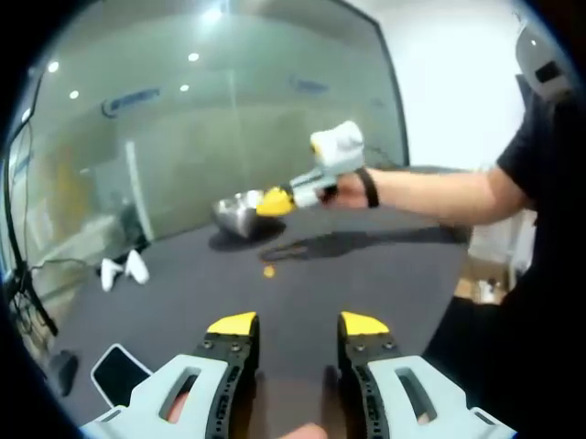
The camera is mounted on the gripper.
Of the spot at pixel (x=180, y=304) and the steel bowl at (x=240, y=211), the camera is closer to the spot at pixel (x=180, y=304).
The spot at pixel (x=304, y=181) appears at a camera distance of 329 millimetres.
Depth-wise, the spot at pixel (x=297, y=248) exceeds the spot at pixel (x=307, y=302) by 145 millimetres.
